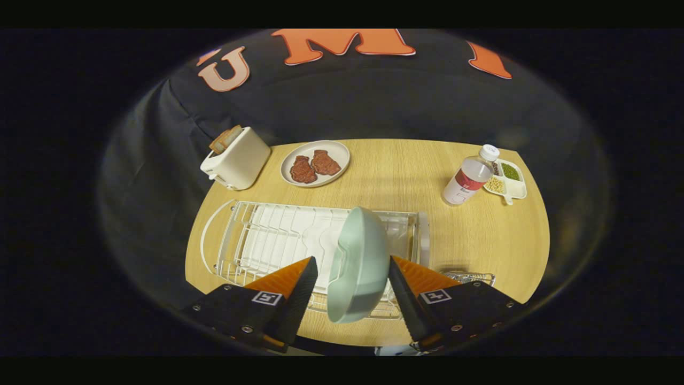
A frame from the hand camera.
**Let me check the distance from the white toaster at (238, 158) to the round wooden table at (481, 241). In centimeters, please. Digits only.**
63.4

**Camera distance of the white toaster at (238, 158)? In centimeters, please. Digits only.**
39.5

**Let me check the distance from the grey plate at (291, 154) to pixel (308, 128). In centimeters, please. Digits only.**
15.2

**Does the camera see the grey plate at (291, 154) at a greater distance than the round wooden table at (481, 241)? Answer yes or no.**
Yes.

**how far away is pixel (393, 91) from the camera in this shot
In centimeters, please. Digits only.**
38.2

